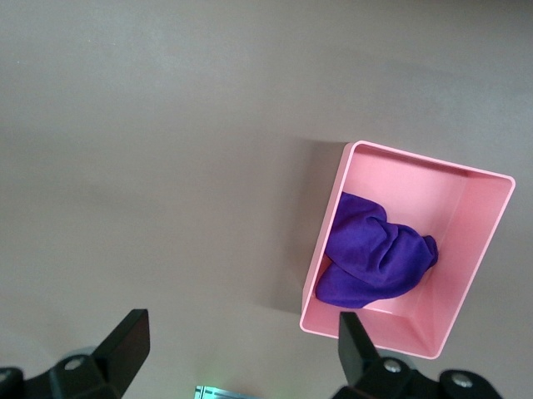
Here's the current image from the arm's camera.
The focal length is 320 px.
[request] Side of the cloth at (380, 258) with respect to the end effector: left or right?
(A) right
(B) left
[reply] (A)
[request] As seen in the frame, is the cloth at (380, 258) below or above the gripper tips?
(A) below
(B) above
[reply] (B)
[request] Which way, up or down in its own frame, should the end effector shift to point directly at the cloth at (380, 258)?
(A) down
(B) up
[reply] (A)
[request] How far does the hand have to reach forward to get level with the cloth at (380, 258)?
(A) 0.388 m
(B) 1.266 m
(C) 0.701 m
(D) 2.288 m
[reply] (A)
